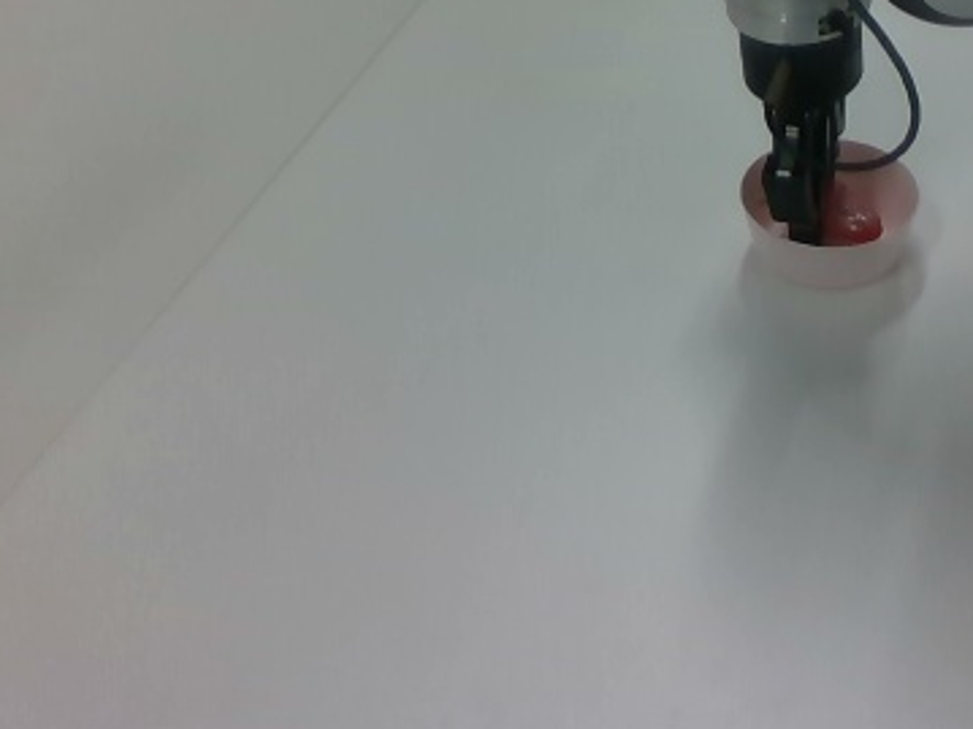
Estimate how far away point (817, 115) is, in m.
1.022
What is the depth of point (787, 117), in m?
1.000
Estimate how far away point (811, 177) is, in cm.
104.1
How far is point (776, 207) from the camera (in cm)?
102.7
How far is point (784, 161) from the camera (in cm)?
100.3
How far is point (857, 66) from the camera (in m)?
0.996
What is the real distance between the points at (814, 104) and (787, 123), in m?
0.022
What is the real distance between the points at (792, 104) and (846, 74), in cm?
3.7
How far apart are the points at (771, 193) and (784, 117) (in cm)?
4.8
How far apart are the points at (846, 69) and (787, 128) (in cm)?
5.3
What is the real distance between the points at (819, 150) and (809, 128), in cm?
3.0
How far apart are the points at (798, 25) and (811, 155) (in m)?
0.113
